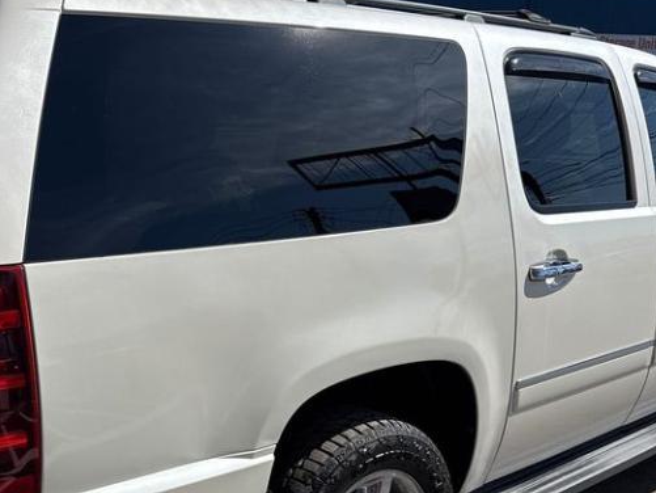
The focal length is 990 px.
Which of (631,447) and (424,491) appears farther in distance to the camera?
(631,447)

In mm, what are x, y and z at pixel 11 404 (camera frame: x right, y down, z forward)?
(-657, 326, 1975)

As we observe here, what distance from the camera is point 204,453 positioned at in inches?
90.5

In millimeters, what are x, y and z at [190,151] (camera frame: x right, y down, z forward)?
(-328, -225, 2345)

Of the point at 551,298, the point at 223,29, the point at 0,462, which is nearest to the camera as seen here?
the point at 0,462

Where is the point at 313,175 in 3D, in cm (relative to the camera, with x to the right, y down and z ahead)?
(-4, -19, 263)

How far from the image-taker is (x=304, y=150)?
2628 mm

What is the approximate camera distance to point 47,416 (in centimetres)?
200

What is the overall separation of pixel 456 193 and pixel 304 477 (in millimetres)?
1015

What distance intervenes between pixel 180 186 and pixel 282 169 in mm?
344

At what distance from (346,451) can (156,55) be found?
3.70 ft

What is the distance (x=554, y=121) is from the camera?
360cm

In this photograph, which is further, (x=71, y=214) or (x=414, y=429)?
(x=414, y=429)

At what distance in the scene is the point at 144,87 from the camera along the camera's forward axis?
2293mm

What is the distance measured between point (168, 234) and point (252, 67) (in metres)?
0.56

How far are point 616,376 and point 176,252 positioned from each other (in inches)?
86.5

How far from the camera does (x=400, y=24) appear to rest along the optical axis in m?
3.05

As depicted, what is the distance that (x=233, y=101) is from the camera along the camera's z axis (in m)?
2.48

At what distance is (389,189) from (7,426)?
1.32m

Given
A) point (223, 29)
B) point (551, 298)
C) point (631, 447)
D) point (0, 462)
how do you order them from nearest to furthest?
point (0, 462)
point (223, 29)
point (551, 298)
point (631, 447)

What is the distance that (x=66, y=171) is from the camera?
210 cm

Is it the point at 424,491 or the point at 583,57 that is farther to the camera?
the point at 583,57

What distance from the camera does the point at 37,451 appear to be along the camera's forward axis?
2.00 m
